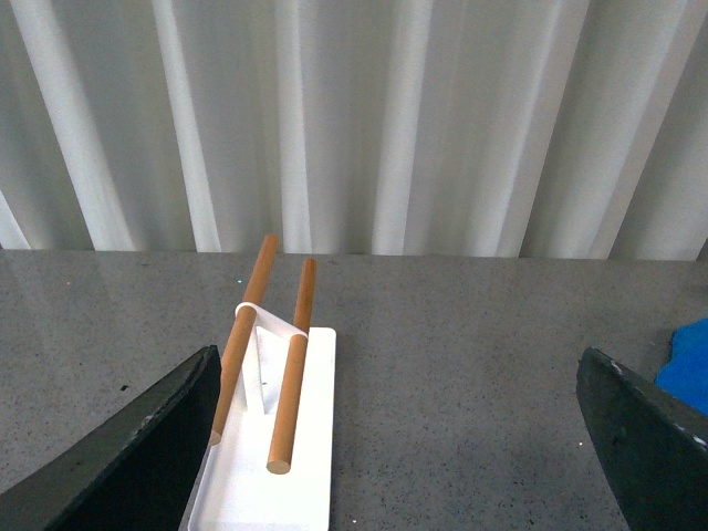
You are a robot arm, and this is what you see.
Checking: how far is the point at <50, 266> from my camera right now? No need to be exact. -> about 64 centimeters
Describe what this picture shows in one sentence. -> Two brown rods rest on a white stand with a flat base, on a dark grey speckled surface in front of a pale curtain, with a black gripper finger on each side and a blue object at the right edge.
Note to self: check how much farther the point at <228, 210> is from the camera than the point at <637, 417>. No need to be exact. -> about 58 centimeters
How far into the scene is the point at <691, 366>, counting from the camera? No need to be exact. -> about 49 centimeters
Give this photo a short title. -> Two rods on a stand
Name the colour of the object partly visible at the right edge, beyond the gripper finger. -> Bright blue
Estimate depth: the point at <314, 443>. No need to be exact. -> about 40 centimeters
